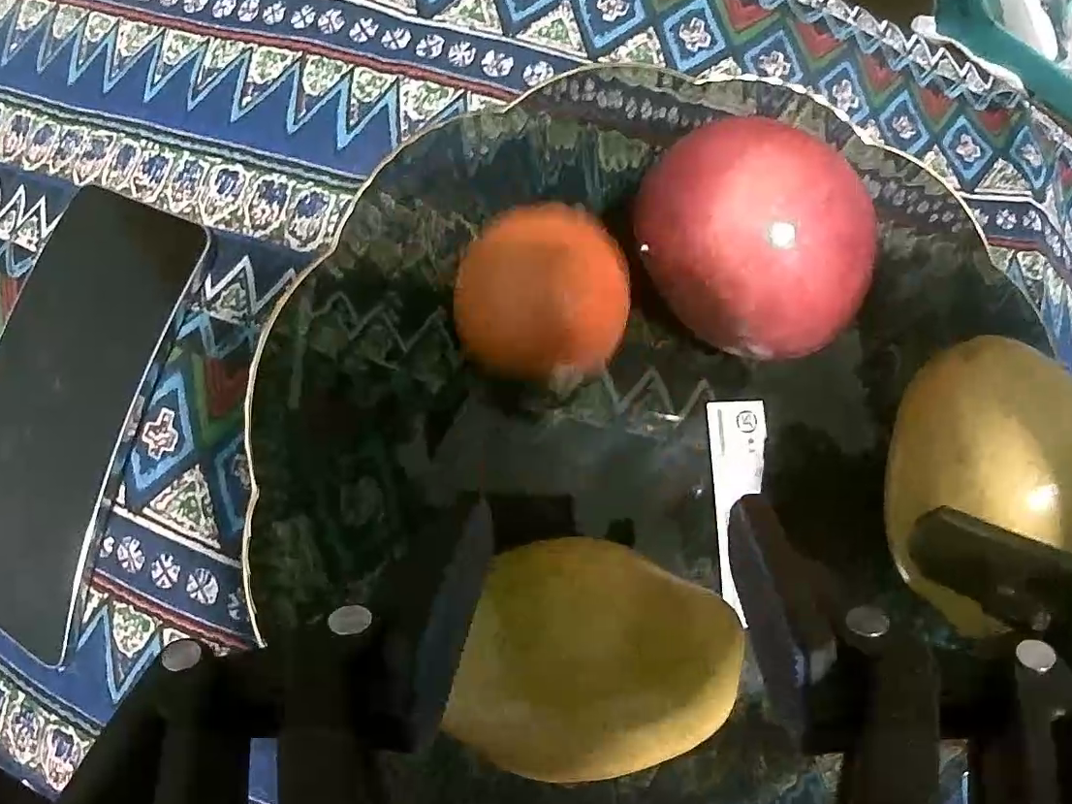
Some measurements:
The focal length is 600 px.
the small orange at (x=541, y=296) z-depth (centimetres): 15
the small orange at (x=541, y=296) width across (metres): 0.05
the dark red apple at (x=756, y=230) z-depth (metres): 0.14
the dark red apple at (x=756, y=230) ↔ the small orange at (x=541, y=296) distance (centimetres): 6
